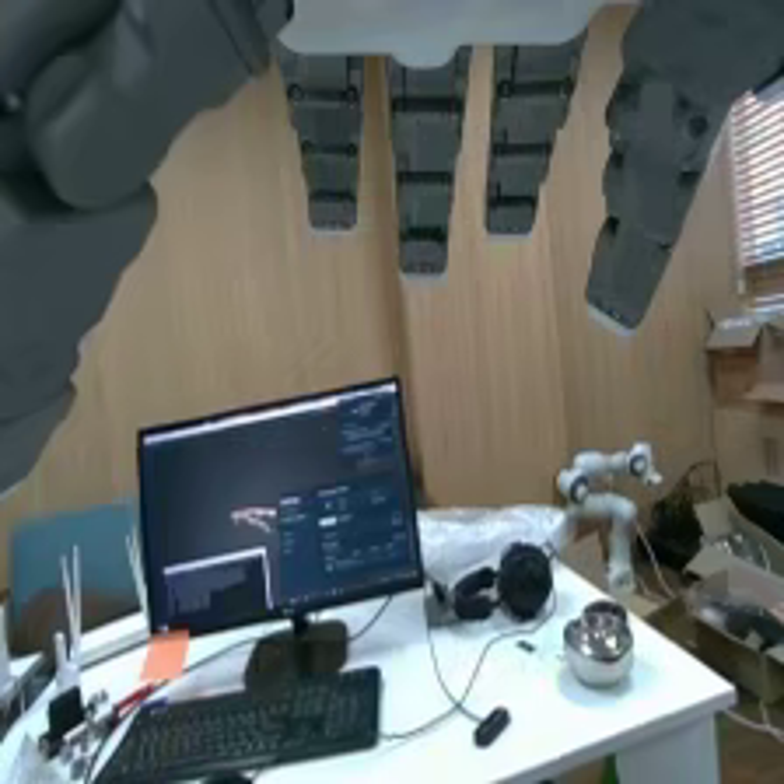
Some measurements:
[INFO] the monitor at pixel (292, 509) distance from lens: 96.6 cm.
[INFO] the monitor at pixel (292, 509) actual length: 54.3 cm.
